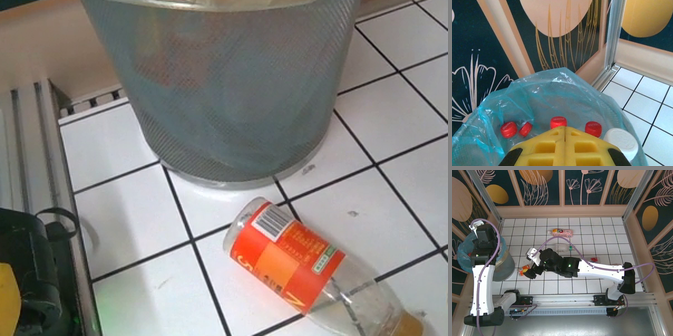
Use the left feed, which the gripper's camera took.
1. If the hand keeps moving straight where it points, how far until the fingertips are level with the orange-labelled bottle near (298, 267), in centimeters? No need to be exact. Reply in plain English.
The approach depth from the fingertips to the orange-labelled bottle near (298, 267) is about 18 cm.
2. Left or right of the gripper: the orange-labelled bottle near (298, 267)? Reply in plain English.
In the photo, the orange-labelled bottle near (298, 267) is found to the right of the gripper.
